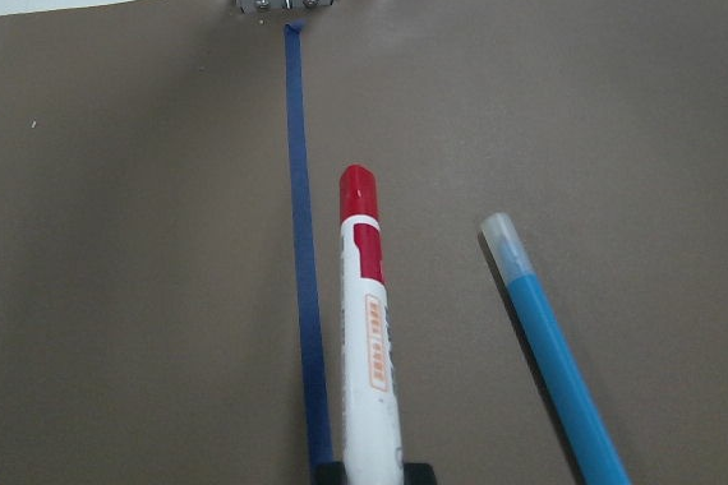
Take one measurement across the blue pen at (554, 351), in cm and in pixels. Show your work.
Actual span ≈ 1.5 cm
Edge pixels: (536, 360), (568, 345)
Span in the image = √((568 − 536)² + (360 − 345)²) = 35 px
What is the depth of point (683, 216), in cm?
30.6
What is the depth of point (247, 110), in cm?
36.3
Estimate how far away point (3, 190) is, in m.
0.338
